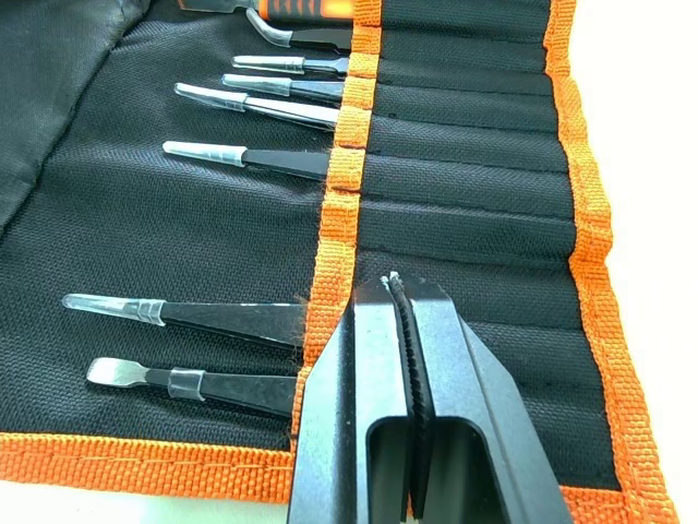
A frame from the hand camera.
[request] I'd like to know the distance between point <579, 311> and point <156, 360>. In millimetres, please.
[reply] 111
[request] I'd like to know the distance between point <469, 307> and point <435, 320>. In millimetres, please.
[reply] 42
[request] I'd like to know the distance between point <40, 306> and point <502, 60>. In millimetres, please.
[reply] 177
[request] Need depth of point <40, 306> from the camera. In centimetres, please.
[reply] 11.3
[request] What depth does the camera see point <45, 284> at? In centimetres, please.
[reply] 11.6
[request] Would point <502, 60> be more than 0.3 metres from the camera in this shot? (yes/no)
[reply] No
